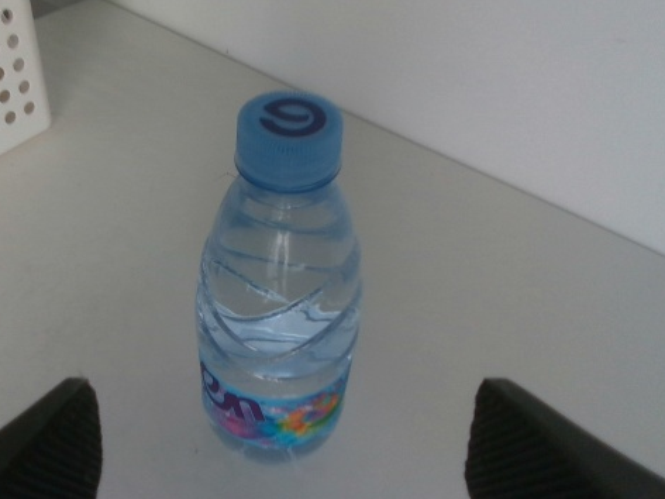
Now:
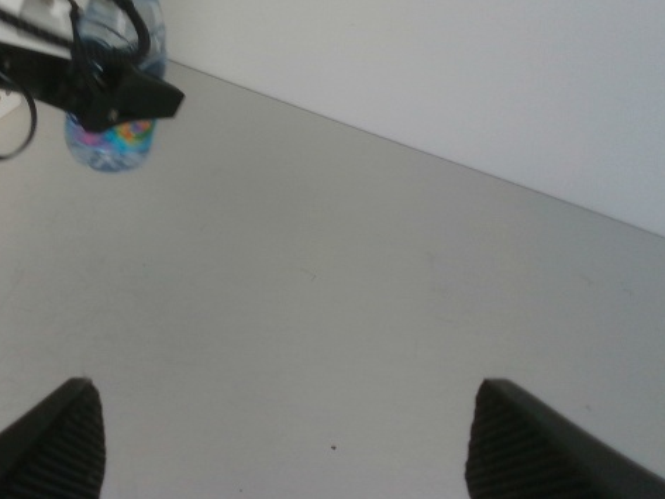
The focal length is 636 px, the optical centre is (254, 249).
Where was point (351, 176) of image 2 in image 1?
[559, 309]
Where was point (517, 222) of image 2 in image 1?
out of view
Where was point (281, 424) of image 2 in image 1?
out of view
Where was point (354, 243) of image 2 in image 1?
hidden
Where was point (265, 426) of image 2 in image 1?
out of view
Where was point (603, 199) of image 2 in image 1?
out of view
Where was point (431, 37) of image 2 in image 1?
out of view
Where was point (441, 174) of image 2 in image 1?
out of view
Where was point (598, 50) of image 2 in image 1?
out of view
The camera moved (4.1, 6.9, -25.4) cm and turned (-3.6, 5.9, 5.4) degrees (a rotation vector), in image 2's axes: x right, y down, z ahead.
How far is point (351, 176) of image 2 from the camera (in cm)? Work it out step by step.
Same point in image 1: (559, 309)
Lens distortion: small
Corrected for the turn = (559, 309) rotated by (3.6, -5.9, -5.4) degrees = (484, 243)
Shift in x = 484 - 351 = 133 px
Pixels from centre = 484 - 254 = 230 px
Depth = (focal length * move right - pixels from centre * move ahead) / shift = (636 * 4.1 - 230 * (-25.4)) / 133 = (2607.6 - (-5842)) / 133 = 8449.6 / 133 = 63.5 cm
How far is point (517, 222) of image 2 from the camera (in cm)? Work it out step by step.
Same point in image 1: out of view, so can't triangulate
Depth ≈ 59.3 cm
